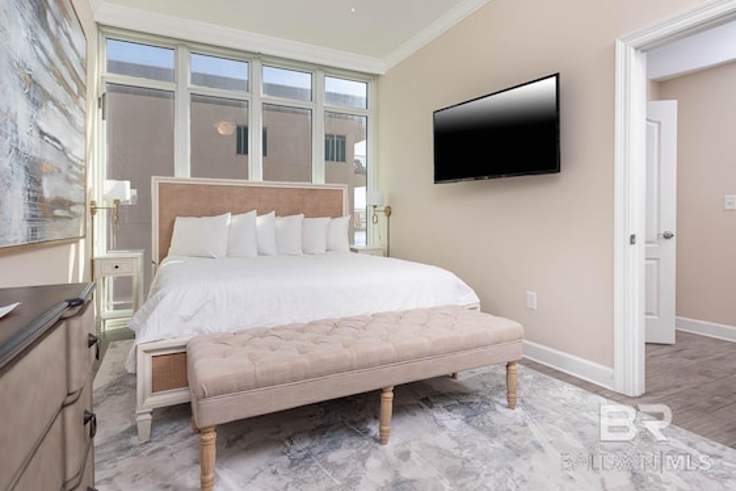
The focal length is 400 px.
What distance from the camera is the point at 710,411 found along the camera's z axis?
2331 mm

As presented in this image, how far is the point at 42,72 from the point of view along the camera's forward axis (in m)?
1.96

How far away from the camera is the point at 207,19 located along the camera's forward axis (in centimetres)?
386

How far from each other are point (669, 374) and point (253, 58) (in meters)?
4.77

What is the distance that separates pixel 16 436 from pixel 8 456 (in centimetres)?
4

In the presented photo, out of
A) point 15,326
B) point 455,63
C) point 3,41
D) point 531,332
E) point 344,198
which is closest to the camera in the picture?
point 15,326

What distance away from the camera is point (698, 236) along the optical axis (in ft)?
13.0

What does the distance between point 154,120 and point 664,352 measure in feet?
16.9

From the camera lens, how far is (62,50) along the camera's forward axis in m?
2.33

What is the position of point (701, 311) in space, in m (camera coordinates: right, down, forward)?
(3.12, 0.62, 3.95)

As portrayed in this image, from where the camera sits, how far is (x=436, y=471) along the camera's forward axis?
175cm

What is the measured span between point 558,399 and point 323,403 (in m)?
1.39

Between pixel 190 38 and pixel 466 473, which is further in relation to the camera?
pixel 190 38

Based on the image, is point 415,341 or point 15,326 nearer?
point 15,326

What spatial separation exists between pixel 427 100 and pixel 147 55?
296 cm

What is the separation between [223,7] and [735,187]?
4.90 meters

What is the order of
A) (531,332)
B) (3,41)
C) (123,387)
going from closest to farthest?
(3,41)
(123,387)
(531,332)

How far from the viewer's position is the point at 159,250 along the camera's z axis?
3.89 meters

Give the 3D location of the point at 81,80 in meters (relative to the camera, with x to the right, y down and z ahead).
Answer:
(-2.20, -1.27, 2.93)

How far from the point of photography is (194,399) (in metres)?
1.62

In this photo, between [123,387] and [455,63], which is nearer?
[123,387]

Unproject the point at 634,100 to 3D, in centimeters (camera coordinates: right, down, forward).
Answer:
(159, -87, 246)

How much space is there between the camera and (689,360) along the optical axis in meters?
3.19
